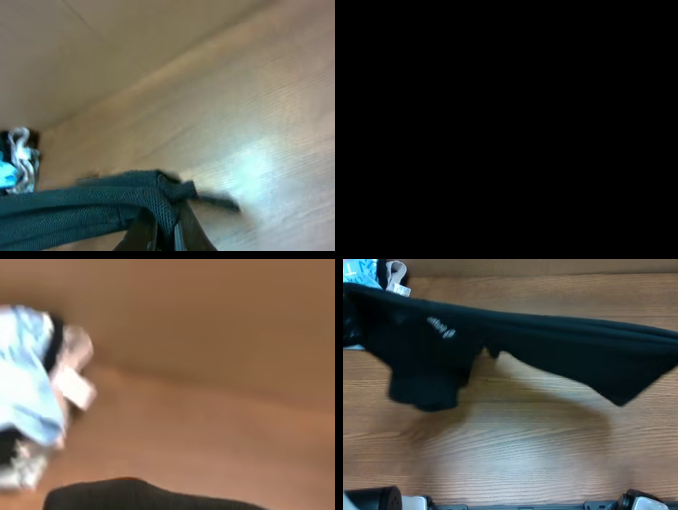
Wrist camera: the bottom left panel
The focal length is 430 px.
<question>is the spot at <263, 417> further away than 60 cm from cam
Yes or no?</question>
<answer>yes</answer>
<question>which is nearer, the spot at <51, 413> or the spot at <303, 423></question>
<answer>the spot at <51, 413></answer>
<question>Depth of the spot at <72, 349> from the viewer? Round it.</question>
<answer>70 cm</answer>
